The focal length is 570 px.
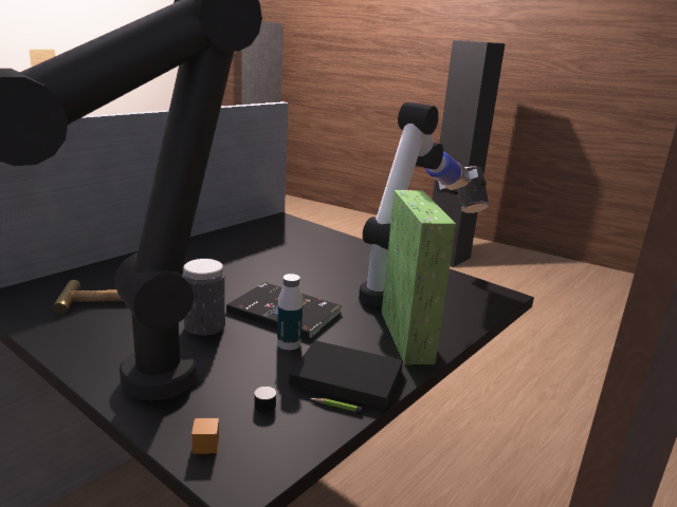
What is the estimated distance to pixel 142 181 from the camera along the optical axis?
141.0 centimetres

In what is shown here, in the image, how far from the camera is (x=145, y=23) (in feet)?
2.295

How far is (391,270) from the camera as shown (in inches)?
44.75

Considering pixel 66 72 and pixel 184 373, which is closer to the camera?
pixel 66 72

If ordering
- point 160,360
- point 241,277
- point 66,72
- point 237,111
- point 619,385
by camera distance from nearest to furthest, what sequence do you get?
point 619,385 < point 66,72 < point 160,360 < point 241,277 < point 237,111

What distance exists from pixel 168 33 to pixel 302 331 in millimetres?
598

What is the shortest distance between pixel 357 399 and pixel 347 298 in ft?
1.262

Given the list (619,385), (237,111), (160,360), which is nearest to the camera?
(619,385)

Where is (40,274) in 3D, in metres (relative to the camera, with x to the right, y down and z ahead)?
(-0.673, 0.047, 1.278)

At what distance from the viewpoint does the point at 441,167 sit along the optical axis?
134.2 cm

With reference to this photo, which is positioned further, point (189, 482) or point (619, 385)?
point (189, 482)

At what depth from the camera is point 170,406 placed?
886 mm

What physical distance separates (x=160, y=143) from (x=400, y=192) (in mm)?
669

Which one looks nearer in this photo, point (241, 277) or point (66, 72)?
point (66, 72)

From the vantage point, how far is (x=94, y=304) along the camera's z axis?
117.7cm

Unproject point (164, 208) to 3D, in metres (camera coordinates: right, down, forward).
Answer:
(-0.253, -0.065, 0.821)

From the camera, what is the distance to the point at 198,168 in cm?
82.4

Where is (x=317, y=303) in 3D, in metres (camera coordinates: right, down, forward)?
(-0.044, 0.107, 1.209)

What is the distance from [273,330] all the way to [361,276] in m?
0.346

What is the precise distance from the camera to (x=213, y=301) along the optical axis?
1061 millimetres

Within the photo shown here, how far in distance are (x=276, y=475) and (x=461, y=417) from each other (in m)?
1.282

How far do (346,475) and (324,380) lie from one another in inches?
32.28

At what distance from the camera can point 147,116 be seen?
1.371 m
